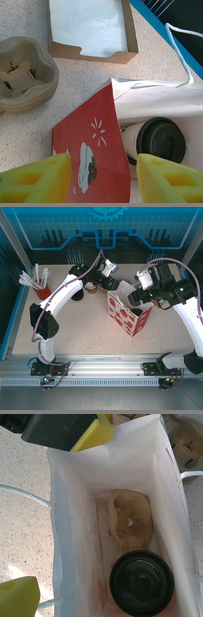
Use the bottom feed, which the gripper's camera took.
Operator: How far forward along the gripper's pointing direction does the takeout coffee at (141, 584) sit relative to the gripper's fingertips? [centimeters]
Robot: Around 12.5 cm forward.
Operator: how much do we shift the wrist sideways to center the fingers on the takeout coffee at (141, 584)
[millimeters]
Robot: Should be 24 mm right.
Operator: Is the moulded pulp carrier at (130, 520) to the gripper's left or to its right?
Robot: Right.
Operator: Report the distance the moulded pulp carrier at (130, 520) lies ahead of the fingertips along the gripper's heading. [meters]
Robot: About 0.292 m along the axis.
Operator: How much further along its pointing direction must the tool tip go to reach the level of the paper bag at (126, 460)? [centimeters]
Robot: Around 17.1 cm to go.
